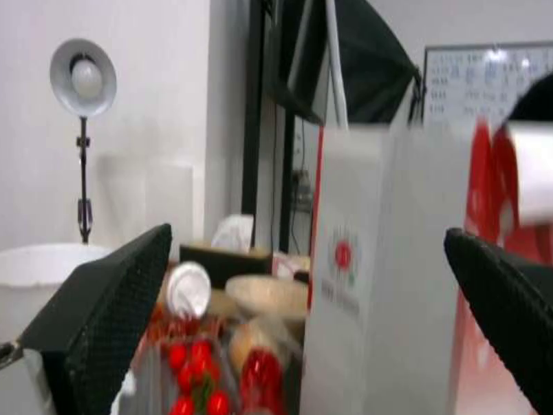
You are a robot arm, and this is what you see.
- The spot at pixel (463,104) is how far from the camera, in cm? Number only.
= 216.2
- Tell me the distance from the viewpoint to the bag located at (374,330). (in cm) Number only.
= 27.2
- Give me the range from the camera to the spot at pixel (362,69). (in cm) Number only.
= 127.2
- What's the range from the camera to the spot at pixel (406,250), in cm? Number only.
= 24.0
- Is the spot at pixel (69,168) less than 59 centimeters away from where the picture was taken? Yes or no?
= no
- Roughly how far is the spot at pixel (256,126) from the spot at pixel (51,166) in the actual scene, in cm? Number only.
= 66.5
